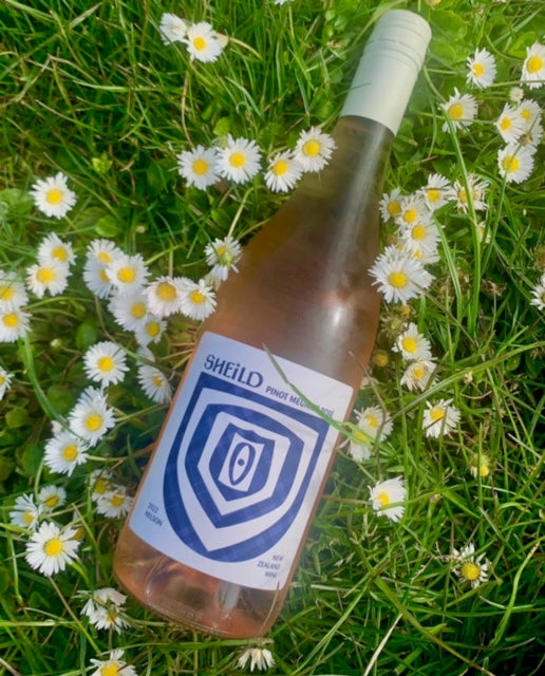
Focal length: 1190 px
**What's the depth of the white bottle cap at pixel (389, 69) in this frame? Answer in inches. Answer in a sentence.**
The white bottle cap at pixel (389, 69) lies at roughly 20.8 in from the camera.

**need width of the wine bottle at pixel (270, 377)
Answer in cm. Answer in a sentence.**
Measured across, the wine bottle at pixel (270, 377) comes to 7.6 cm.

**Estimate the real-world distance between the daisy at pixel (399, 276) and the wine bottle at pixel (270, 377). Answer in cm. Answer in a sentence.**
In the real scene, the daisy at pixel (399, 276) and the wine bottle at pixel (270, 377) are separated by 8.3 cm, point to point.

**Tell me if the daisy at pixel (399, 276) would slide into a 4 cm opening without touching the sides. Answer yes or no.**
Yes

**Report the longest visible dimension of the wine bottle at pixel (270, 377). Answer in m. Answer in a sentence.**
Taking its longest dimension, the wine bottle at pixel (270, 377) measures about 0.299 m.

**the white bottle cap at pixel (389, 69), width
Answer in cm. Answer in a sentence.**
A grasp on the white bottle cap at pixel (389, 69) requires a jaw opening of about 2.6 cm.

